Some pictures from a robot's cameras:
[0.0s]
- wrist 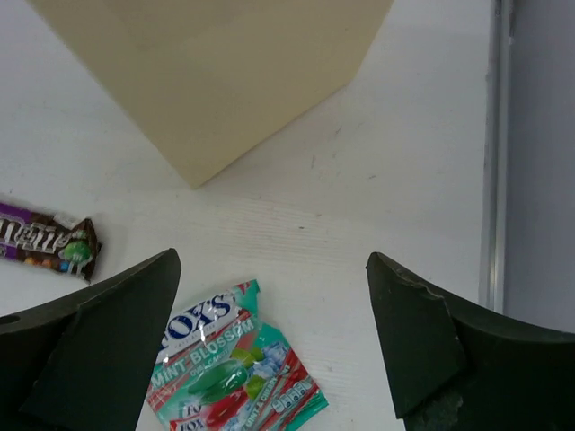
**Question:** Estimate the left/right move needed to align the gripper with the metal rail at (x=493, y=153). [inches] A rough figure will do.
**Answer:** right 9

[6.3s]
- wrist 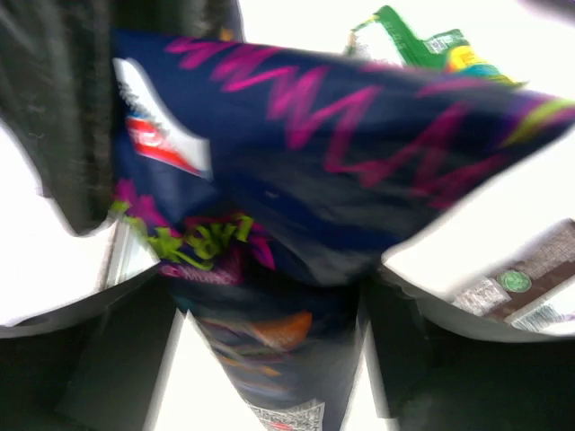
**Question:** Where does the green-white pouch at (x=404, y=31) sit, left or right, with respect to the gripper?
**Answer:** right

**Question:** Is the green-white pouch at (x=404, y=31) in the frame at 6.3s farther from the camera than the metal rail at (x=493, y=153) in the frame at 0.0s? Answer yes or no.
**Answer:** no

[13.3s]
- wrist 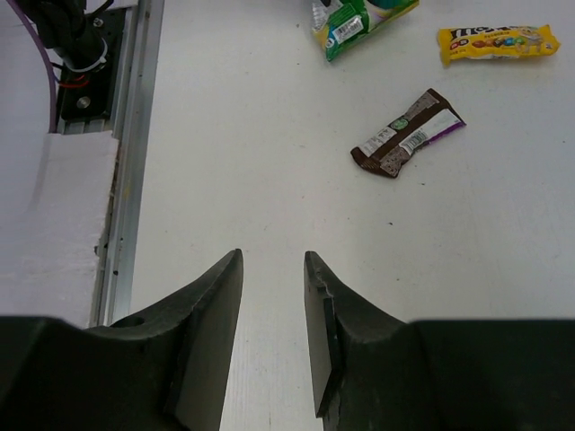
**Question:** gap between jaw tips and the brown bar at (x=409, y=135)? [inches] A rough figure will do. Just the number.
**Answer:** 12

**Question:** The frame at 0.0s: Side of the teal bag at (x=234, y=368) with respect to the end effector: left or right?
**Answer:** left

